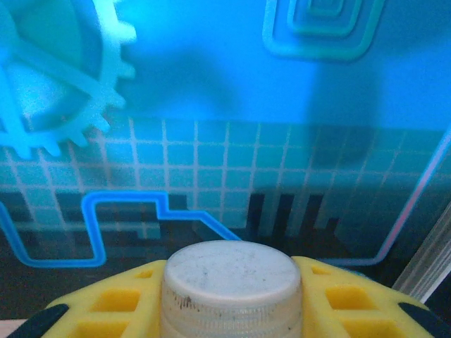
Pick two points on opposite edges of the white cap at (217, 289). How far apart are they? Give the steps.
Actual size ≈ 3.6 cm
Edges: (163, 289), (300, 289)
Size in the image = 300 − 163 = 137 px
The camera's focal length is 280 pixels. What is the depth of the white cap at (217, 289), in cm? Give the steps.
Distance from the camera = focal length × actual size / size in the image = 280 × 3.6 / 137 = 7.4 cm
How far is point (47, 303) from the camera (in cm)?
48.3
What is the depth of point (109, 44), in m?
0.272
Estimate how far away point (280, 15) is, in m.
0.267
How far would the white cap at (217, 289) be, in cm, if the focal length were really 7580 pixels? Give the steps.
Distance from the camera = focal length × actual size / size in the image = 7580 × 3.6 / 137 = 199.2 cm
